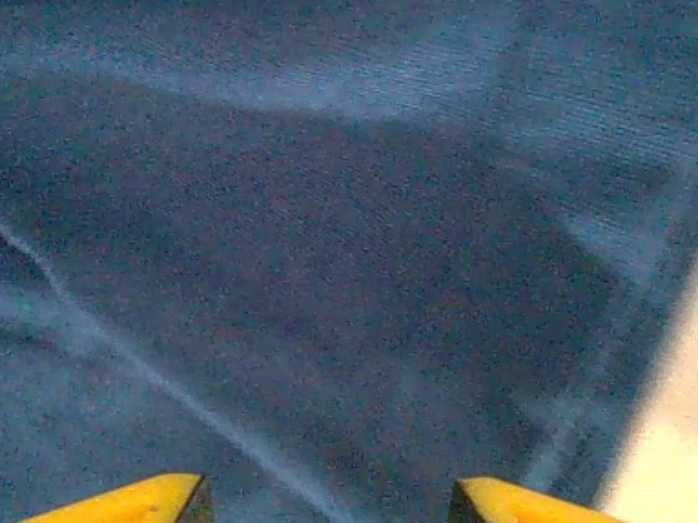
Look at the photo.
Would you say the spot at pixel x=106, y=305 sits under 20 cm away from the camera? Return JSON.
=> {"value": true}
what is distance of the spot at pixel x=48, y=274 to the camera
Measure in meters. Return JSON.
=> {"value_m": 0.155}
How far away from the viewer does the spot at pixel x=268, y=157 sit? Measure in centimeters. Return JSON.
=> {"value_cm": 13.3}
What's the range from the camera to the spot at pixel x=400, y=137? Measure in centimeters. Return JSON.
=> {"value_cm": 12.0}
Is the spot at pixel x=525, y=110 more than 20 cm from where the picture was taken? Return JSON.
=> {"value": false}
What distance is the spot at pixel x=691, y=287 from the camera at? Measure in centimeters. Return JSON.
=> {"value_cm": 10.5}
